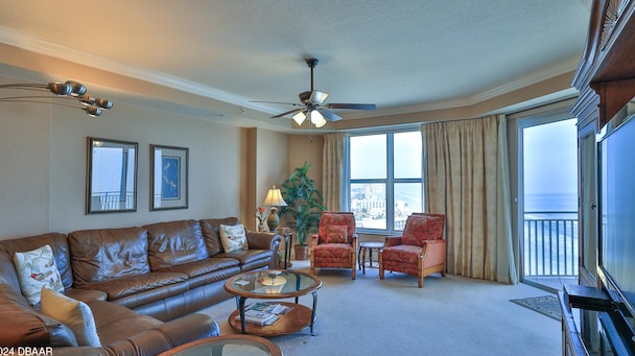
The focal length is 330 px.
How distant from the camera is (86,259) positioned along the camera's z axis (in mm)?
3295

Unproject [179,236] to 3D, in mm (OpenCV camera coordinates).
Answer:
(-1773, 749, 4229)

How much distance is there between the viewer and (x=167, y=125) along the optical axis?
4.64 meters

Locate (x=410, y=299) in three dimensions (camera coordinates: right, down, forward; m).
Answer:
(1.14, 1.48, 4.03)

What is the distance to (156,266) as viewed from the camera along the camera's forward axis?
3.83 m

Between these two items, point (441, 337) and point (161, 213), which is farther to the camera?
point (161, 213)

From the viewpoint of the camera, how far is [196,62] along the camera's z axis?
3498 millimetres

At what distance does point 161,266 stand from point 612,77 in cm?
423

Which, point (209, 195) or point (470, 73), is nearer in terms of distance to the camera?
point (470, 73)

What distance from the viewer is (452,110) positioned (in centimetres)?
518

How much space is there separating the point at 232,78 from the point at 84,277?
2640mm

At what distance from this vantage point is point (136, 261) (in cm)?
367

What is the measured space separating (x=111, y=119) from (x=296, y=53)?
2459mm

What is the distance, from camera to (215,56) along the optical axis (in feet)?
11.0

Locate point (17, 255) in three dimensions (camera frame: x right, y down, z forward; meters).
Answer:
(-2.42, 0.62, 2.65)

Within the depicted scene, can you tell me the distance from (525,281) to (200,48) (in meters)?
5.06

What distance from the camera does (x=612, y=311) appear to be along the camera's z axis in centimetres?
159

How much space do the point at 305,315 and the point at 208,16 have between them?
9.00 feet

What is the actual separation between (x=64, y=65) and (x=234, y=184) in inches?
116

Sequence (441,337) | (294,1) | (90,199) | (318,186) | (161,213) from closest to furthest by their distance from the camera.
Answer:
1. (294,1)
2. (441,337)
3. (90,199)
4. (161,213)
5. (318,186)

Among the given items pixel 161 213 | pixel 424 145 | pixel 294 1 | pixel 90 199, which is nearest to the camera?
pixel 294 1

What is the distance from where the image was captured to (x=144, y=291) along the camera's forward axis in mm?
3164

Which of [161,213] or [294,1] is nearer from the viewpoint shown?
[294,1]
